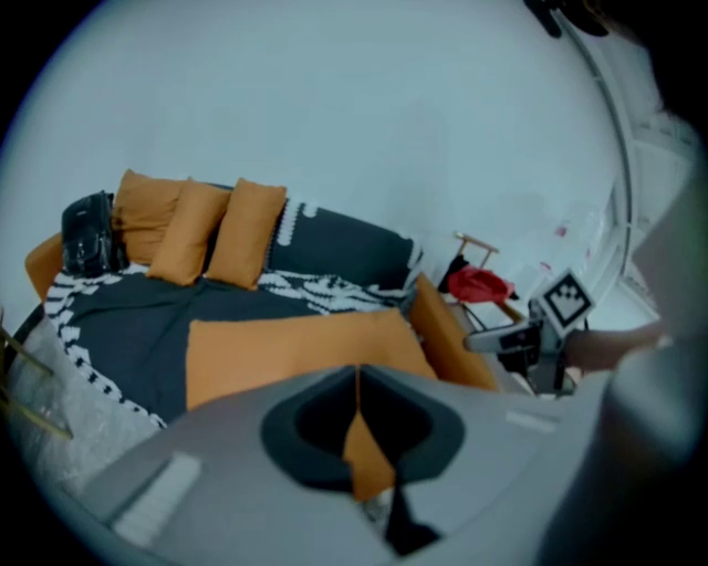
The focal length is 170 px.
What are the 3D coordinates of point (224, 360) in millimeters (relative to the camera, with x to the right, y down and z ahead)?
(-224, 130, 224)

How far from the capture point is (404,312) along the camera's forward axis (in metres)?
0.66

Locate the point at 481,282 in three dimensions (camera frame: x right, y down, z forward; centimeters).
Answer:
(41.7, -0.6, 47.7)

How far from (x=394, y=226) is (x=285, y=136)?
1.785 feet

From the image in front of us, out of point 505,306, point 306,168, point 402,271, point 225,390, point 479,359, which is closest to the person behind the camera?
point 225,390

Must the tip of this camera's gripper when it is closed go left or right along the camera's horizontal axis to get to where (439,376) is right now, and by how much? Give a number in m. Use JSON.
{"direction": "right", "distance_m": 0.239}

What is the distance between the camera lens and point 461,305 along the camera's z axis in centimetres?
83.7

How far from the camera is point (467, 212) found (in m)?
0.67

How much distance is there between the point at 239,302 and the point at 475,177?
1040 mm

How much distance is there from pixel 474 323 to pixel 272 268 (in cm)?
101.5

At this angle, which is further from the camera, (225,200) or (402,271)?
(402,271)

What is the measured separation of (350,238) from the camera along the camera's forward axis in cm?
61.9

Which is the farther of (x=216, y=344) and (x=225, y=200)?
(x=225, y=200)

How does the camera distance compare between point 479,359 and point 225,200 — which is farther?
point 225,200

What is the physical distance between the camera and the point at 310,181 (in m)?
0.55

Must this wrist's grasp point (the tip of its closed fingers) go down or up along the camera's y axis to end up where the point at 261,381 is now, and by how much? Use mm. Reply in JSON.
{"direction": "down", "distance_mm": 107}

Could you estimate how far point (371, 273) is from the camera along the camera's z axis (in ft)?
2.21

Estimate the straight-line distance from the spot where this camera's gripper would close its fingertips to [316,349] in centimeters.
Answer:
22.7

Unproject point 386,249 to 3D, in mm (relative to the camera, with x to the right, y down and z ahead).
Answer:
(124, -142, 658)

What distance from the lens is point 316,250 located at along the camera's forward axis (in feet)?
1.99

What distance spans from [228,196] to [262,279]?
0.32m

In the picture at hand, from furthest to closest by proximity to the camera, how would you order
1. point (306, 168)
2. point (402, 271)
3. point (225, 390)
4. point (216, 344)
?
1. point (402, 271)
2. point (306, 168)
3. point (216, 344)
4. point (225, 390)

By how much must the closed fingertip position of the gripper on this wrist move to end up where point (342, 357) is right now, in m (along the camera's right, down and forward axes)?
(-0.035, 0.092, 0.202)

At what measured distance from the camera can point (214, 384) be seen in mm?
192

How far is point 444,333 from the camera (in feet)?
1.50

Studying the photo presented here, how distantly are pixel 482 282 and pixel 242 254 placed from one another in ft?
2.55

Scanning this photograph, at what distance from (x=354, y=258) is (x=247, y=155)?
57.7 cm
